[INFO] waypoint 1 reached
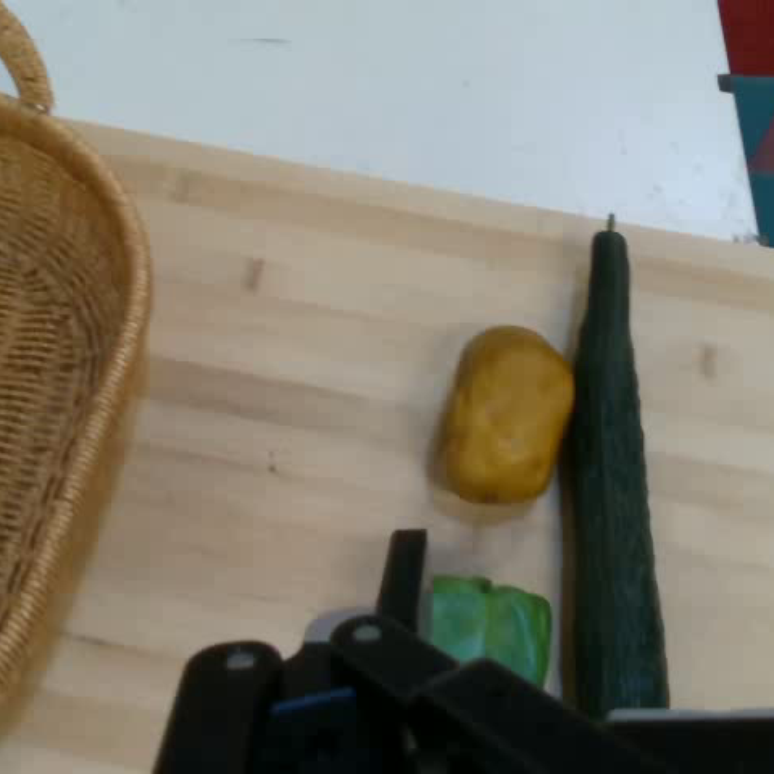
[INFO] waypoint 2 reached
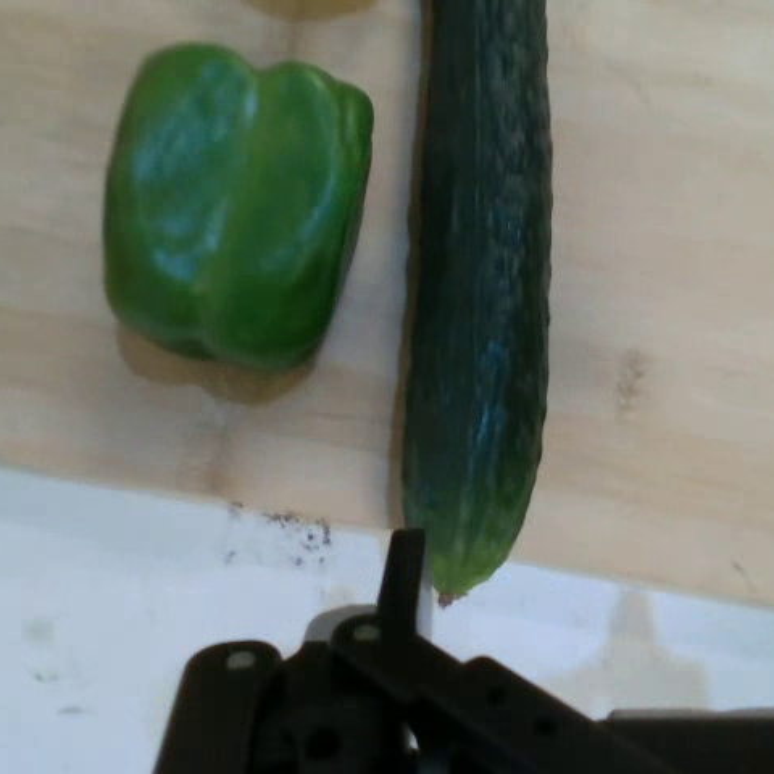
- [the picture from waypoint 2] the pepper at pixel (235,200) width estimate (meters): 0.063
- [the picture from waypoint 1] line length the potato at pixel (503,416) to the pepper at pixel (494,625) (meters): 0.099
